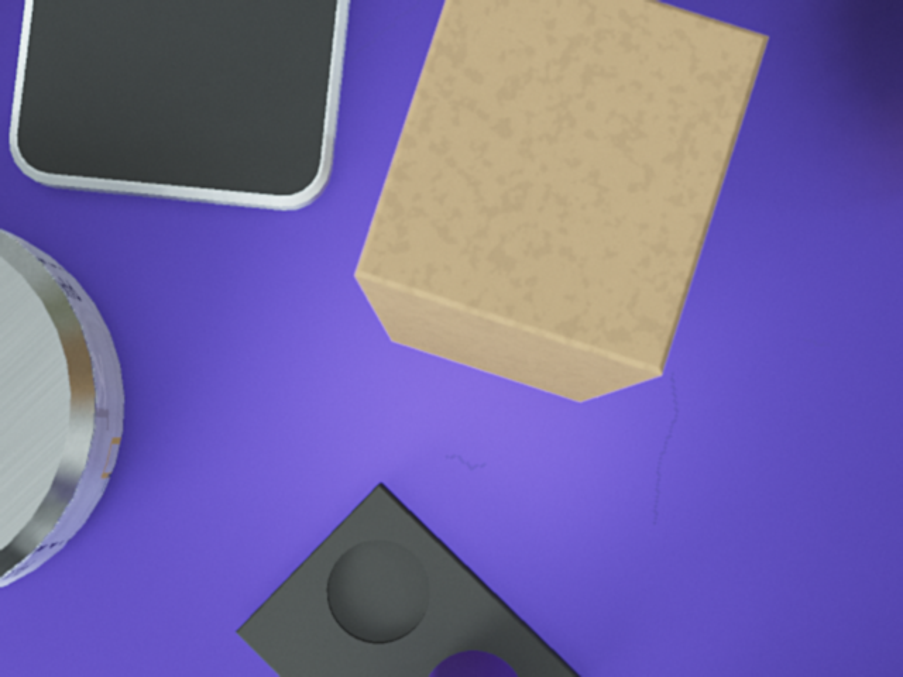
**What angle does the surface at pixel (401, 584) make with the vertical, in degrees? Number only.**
90

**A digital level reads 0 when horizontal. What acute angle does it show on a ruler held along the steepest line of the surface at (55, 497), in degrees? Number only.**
45

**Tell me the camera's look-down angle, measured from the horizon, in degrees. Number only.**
86

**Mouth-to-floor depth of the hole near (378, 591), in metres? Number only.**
0.003

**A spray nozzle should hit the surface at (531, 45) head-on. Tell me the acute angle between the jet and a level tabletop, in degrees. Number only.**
90

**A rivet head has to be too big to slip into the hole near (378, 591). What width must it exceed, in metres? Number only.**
0.022

